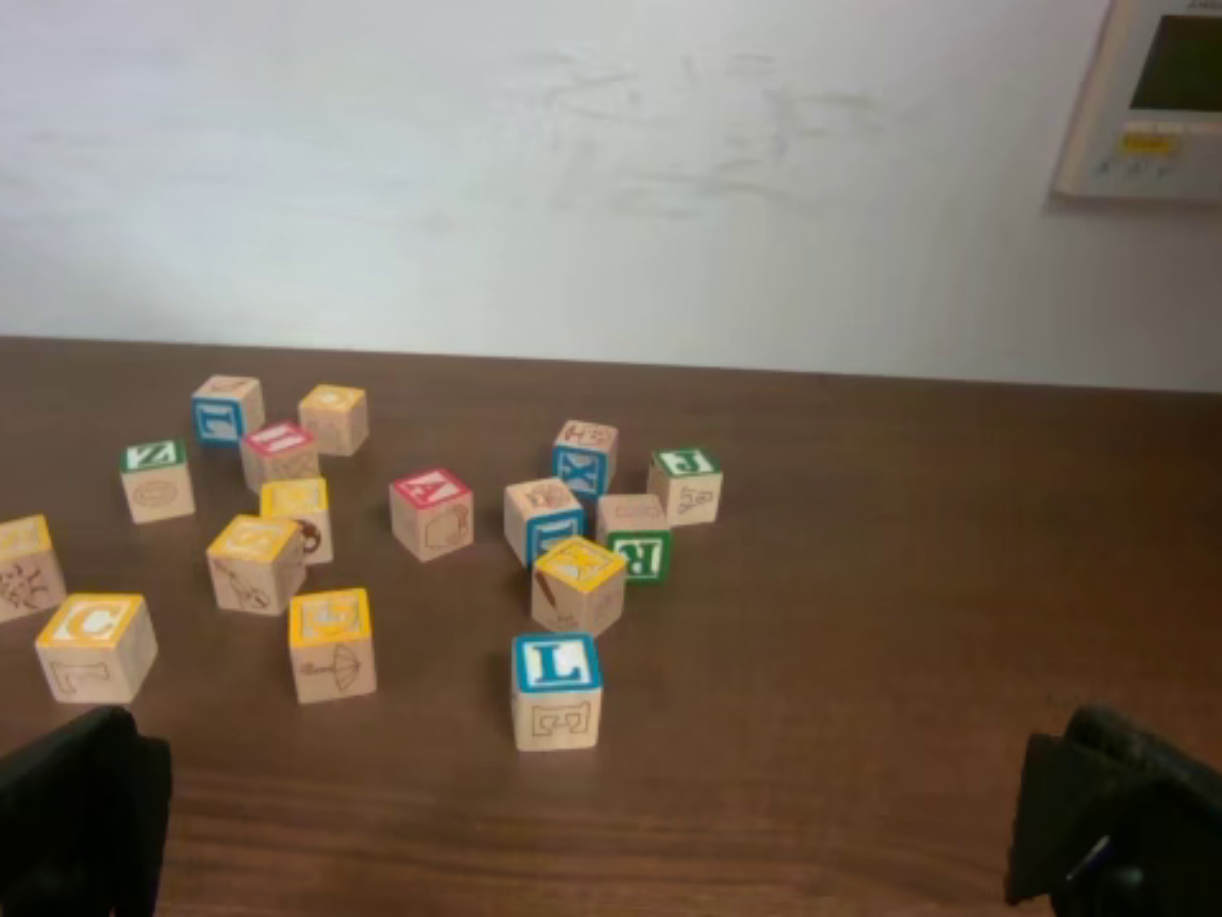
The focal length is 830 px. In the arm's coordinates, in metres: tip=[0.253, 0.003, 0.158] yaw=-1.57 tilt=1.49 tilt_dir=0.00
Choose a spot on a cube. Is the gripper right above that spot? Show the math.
Cube: pixel (553, 658)
Spot straight below the gripper: below the image
Gap right in the image ≈ 0.004 m
Gap up in the image ≈ 0.168 m
Image right, in the arm's axes = (cos(yaw), sin(yaw)) = (cos(-1.57), sin(-1.57)) = (0.001, -1.000)
Image up, in the arm's axes = (-sin(yaw), cos(yaw)) = (1.000, 0.001)
Move = gap right · image right + gap up · image up = 0.004 · (0.001, -1.000) + 0.168 · (1.000, 0.001) = (0.168, -0.004) m
Target = tip + move = (0.253, 0.003) + (0.168, -0.004) = (0.421, -0.001) m
Distance to move = √(0.168² + (-0.004)²) = 0.168 m
Lined up (within 0.02 m)? 0.168 ≥ 0.02, so no
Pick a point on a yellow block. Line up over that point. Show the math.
Yellow block: pixel (329, 612)
Spot straight below the gripper: below the image
Gap right in the image ≈ -0.086 m
Gap up in the image ≈ 0.190 m
Image right, in the arm's axes = (cos(yaw), sin(yaw)) = (cos(-1.57), sin(-1.57)) = (0.001, -1.000)
Image up, in the arm's axes = (-sin(yaw), cos(yaw)) = (1.000, 0.001)
Move = gap right · image right + gap up · image up = -0.086 · (0.001, -1.000) + 0.190 · (1.000, 0.001) = (0.190, 0.086) m
Target = tip + move = (0.253, 0.003) + (0.190, 0.086) = (0.443, 0.089) m
Distance to move = √(0.190² + 0.086²) = 0.209 m
Lined up already (within 0.02 m)? 0.209 ≥ 0.02, so no
